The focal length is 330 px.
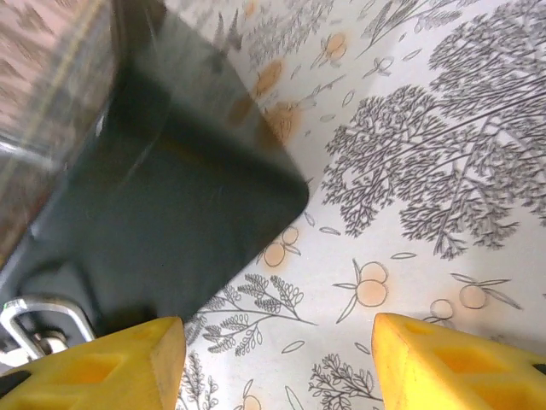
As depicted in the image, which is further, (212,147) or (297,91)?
(297,91)

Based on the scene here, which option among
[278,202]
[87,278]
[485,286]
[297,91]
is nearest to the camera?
[485,286]

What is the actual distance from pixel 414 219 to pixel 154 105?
0.09 m

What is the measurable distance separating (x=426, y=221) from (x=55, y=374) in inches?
4.12

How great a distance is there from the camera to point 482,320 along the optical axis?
0.290 ft

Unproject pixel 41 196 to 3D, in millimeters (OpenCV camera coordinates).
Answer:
(-66, -2, 93)

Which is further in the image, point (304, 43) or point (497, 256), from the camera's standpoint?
point (304, 43)

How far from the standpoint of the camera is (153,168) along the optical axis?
0.10 m

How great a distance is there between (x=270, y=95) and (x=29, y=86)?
1.933 ft

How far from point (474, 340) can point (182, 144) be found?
89 mm

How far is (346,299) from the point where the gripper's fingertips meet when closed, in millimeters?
33

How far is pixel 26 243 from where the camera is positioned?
9.5 cm

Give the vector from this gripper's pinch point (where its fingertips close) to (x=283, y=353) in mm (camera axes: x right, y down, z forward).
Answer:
(2, 21, 33)

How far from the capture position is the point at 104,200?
96mm

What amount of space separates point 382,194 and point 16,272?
0.12m

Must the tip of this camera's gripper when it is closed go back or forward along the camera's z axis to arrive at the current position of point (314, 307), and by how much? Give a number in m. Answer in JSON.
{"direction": "forward", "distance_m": 0.031}

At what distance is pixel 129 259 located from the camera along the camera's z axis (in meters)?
0.12

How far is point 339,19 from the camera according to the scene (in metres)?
0.17

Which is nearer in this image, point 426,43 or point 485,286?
point 485,286

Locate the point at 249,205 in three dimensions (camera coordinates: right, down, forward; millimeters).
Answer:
(-10, 0, 125)

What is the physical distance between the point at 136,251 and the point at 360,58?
0.12m

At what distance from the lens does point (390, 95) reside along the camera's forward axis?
132 millimetres

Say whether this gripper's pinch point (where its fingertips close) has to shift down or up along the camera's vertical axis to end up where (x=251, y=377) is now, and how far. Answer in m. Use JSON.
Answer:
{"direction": "down", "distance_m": 0.033}

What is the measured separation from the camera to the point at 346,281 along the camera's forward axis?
0.12 m

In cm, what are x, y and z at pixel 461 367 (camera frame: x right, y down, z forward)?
(4.1, 3.6, 7.3)

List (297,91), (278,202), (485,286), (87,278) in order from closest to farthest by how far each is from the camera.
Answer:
(485,286), (87,278), (278,202), (297,91)

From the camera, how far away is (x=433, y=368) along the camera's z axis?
0.205ft
